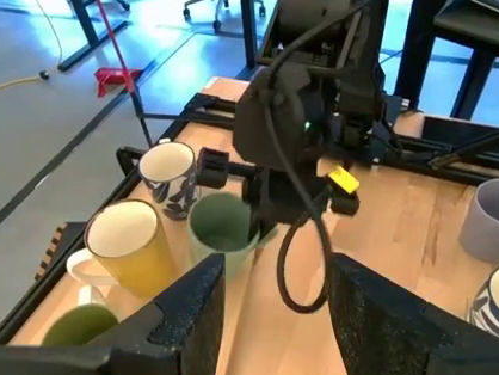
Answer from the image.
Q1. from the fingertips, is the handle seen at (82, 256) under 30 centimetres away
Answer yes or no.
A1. no

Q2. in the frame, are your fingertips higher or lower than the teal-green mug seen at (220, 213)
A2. lower

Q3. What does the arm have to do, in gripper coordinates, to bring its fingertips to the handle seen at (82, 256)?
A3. left by 20.6 centimetres, down by 17.5 centimetres, forward by 33.1 centimetres

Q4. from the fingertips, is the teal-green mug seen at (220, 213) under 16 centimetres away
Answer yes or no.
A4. no

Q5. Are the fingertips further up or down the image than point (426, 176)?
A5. down

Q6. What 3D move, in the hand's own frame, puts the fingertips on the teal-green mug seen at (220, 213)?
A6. left by 3.6 centimetres, down by 13.3 centimetres, forward by 37.1 centimetres

